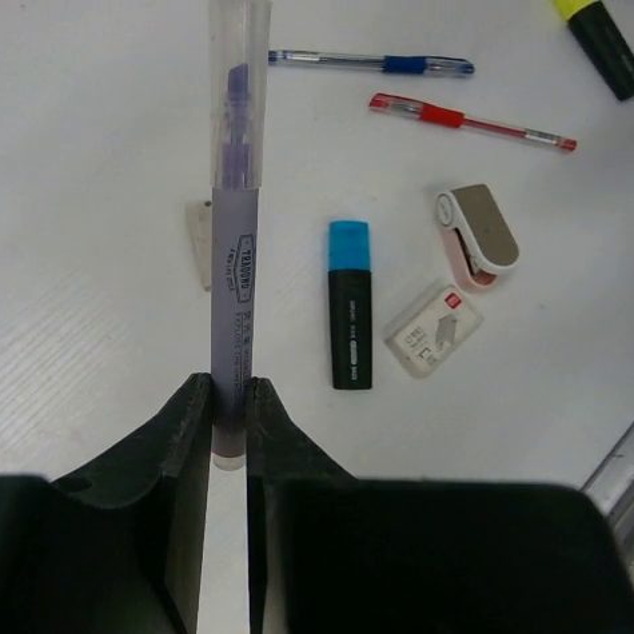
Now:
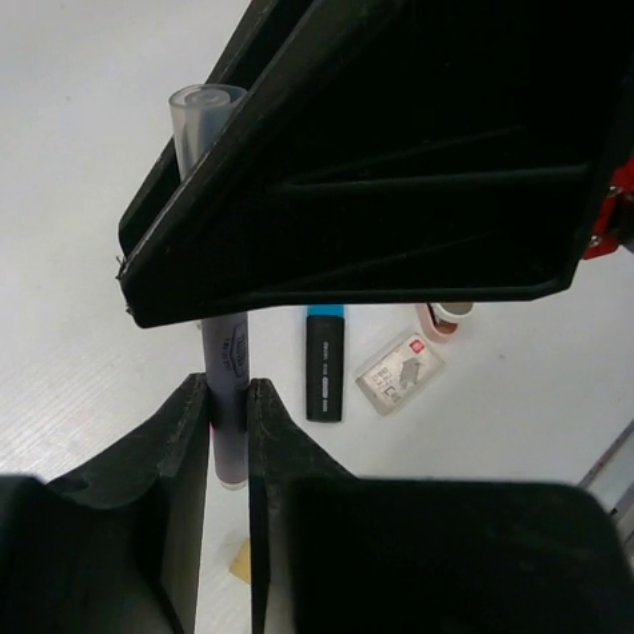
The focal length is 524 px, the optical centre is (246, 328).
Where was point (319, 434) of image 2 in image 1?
[345, 404]
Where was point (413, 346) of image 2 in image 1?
[448, 301]
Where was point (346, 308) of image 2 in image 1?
[372, 260]
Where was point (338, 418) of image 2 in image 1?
[368, 385]
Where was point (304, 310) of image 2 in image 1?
[326, 264]
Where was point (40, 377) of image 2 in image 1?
[27, 356]
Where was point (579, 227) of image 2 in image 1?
moved
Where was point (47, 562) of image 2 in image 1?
on the gripper
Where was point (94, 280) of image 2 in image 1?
[78, 238]
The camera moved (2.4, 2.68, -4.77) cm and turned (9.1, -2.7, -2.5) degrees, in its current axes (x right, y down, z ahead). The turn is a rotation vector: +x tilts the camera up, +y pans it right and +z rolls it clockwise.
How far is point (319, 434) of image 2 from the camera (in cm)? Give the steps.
Match in image 1: (345, 404)
Lens distortion: small
With the camera's turn undone = (345, 404) rotated by (-9.1, 2.7, 2.5) degrees = (370, 498)
Shift in y = 498 - 434 = 64 px
Pixels from centre = 498 - 328 = 170 px
Depth = (focal length * move down - pixels from centre * move ahead) / shift = (524 * 2.68 - 170 * (-4.77)) / 64 = (1404.32 - (-810.9)) / 64 = 2215.22 / 64 = 34.6 cm
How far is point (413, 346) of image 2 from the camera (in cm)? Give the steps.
Match in image 1: (448, 301)
Lens distortion: small
With the camera's turn undone = (448, 301) rotated by (-9.1, 2.7, 2.5) degrees = (477, 394)
Shift in x = 477 - 413 = 64 px
Pixels from centre = 477 - 246 = 231 px
Depth = (focal length * move right - pixels from centre * move ahead) / shift = (524 * 2.4 - 231 * (-4.77)) / 64 = (1257.6 - (-1101.87)) / 64 = 2359.47 / 64 = 36.9 cm
